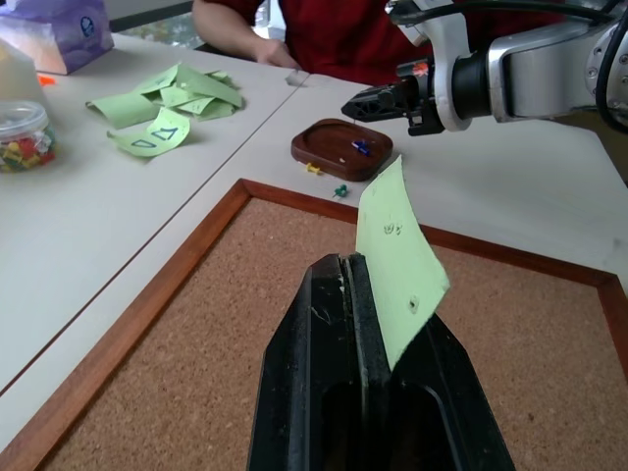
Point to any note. column 397, row 257
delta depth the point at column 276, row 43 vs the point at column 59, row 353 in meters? 0.450m
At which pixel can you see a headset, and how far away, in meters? This photo doesn't show any headset.
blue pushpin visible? Yep
